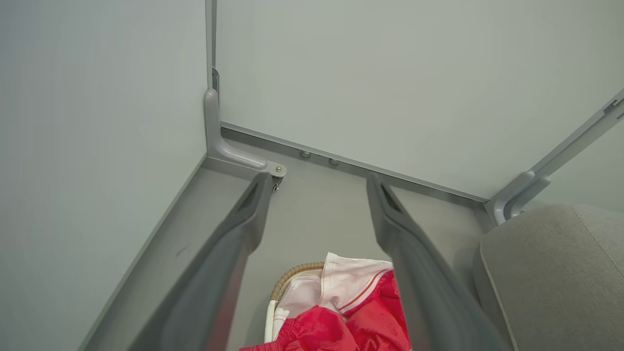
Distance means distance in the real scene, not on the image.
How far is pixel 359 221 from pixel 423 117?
334 mm

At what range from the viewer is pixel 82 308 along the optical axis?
0.297m

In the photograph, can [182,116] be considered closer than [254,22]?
Yes

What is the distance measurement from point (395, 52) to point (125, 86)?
1.629 ft

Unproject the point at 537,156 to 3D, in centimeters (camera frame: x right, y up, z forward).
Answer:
(64.9, 3.7, 66.4)

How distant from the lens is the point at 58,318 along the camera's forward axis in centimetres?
25.7

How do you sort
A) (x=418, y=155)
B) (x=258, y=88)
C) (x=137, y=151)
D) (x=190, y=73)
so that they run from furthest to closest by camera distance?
(x=418, y=155) → (x=258, y=88) → (x=190, y=73) → (x=137, y=151)

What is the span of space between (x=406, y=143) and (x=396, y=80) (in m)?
0.196

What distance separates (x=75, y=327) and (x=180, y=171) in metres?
0.284

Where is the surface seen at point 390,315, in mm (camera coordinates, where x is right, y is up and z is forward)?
(133, -250, 402)

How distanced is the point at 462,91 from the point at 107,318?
2.844ft

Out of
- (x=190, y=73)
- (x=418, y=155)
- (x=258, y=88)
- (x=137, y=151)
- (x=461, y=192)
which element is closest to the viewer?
(x=137, y=151)

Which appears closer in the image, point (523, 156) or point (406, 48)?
point (406, 48)

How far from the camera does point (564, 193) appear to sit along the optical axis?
0.752 m

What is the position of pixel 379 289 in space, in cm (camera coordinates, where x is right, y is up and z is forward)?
(12.4, -22.4, 43.9)

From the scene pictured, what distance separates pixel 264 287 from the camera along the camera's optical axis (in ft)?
1.658

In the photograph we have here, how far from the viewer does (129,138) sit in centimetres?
30.4

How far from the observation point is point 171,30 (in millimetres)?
319

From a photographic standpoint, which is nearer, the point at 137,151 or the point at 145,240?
the point at 137,151

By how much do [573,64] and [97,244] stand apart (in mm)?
934

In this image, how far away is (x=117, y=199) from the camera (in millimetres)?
315

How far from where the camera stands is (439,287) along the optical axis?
0.063 meters

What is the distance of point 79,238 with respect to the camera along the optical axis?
263 mm
